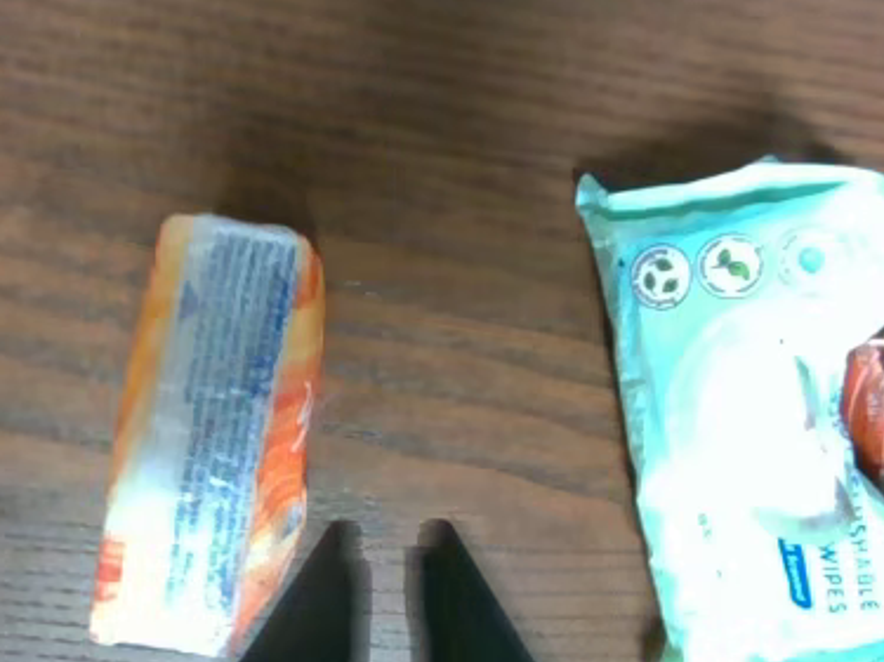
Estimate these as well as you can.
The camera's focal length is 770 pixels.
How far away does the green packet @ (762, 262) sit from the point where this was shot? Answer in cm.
15.5 centimeters

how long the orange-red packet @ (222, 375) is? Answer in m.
0.071 meters

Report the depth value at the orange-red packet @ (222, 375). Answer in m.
0.126 meters

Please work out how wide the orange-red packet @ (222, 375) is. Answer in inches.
1.3 inches

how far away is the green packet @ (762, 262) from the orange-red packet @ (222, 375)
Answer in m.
0.109 meters

